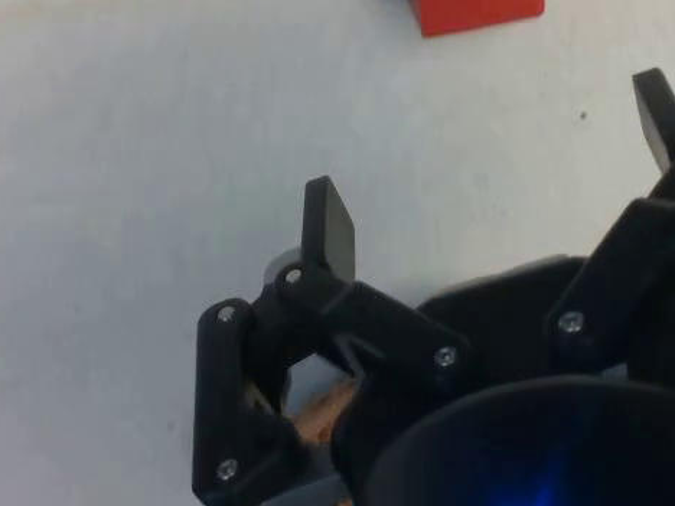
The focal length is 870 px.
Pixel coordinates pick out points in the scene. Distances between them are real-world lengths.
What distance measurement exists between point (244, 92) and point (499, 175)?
0.435 ft

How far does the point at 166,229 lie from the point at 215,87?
0.082 m

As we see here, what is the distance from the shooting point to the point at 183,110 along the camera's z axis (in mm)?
407

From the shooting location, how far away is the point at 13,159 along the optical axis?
416 mm

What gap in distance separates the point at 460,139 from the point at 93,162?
0.573 ft

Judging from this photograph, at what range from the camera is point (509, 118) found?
0.420 m

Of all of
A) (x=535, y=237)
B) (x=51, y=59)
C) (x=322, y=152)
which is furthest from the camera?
(x=535, y=237)

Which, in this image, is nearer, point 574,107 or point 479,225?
point 574,107

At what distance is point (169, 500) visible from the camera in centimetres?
55.6

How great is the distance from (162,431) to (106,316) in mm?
90

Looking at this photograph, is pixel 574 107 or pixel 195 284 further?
pixel 195 284

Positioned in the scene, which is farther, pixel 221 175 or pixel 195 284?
pixel 195 284

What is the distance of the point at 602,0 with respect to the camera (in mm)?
390

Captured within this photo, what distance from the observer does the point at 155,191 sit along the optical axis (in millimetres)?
430

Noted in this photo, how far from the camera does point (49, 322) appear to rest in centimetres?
47.1

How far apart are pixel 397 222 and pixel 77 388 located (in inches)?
8.02

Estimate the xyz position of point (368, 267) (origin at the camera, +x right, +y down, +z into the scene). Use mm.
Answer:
(16, 8, 463)

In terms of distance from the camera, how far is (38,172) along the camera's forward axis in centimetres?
42.0

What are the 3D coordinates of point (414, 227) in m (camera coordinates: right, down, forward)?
(0.040, -0.013, 0.452)

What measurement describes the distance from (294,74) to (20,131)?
0.416ft

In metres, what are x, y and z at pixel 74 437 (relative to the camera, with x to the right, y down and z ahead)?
(-0.153, 0.108, 0.519)

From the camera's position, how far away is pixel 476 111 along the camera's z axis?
0.417 m

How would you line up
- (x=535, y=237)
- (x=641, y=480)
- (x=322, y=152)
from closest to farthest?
(x=641, y=480), (x=322, y=152), (x=535, y=237)
